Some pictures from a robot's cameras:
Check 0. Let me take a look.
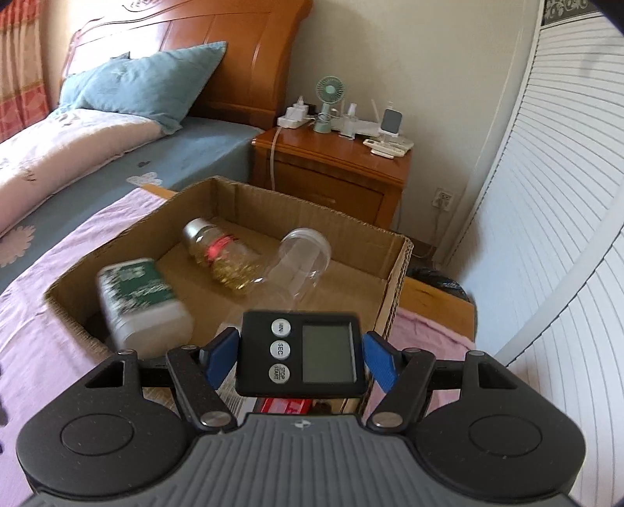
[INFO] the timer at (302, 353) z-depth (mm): 120
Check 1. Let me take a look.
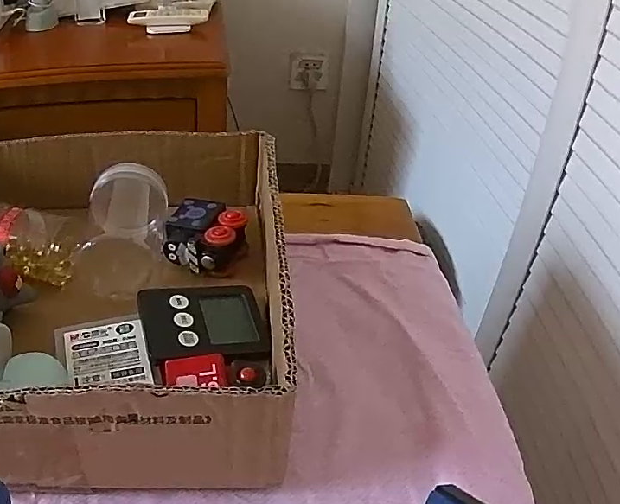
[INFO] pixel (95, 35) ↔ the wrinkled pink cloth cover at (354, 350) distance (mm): 844
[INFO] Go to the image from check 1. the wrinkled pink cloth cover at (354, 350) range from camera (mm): 394
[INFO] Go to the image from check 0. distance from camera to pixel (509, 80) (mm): 688
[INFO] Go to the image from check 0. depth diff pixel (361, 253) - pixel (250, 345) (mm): 199
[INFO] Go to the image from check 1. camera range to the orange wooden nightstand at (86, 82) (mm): 910
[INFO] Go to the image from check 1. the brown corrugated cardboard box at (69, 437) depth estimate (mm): 262
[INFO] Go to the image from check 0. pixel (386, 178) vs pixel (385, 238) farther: pixel (386, 178)
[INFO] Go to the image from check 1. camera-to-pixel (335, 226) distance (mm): 501
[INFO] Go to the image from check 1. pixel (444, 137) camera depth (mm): 1000
